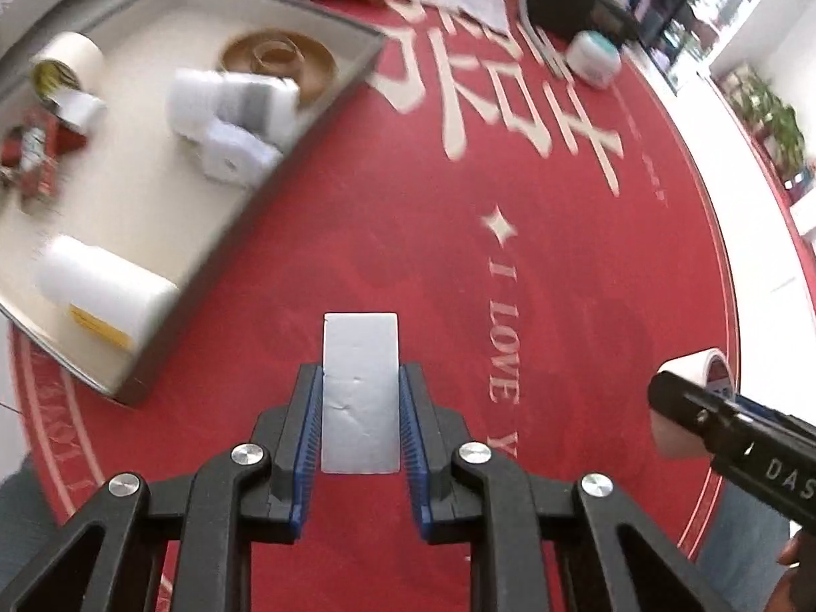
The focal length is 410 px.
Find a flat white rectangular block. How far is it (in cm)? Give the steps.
Location: (359, 386)
Edges: (360, 313), (360, 475)
Apparent span = 475 - 313 = 162 px
Actual span: about 4.9 cm
Depth = focal length * actual span / apparent span = 410 * 4.9 / 162 = 12.4 cm
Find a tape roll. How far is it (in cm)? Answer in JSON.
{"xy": [69, 61], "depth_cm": 18.2}
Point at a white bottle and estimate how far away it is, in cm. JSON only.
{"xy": [101, 289], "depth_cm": 14.1}
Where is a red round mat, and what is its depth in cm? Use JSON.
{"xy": [502, 191], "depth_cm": 26.6}
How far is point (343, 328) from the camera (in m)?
0.124
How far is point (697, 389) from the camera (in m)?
0.125
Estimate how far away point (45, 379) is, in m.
0.150
